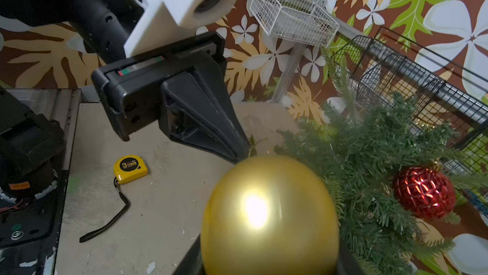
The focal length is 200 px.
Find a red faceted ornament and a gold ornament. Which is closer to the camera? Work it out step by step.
Red faceted ornament: pixel (424, 191), depth ≈ 20.5 cm
Gold ornament: pixel (269, 234), depth ≈ 6.4 cm
Depths: 6.4 < 20.5
Closer: gold ornament
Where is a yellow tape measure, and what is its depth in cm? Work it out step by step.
Location: (131, 169)
Edge pixels: (125, 156), (134, 179)
Apparent size = √((134 − 125)² + (179 − 156)²) = 25 px
Actual size ≈ 5.5 cm
Distance from the camera = focal length × actual size / apparent size = 200 × 5.5 / 25 = 44.0 cm
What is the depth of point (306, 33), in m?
0.635
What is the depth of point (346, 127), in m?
0.261
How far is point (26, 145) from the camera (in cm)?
30.1
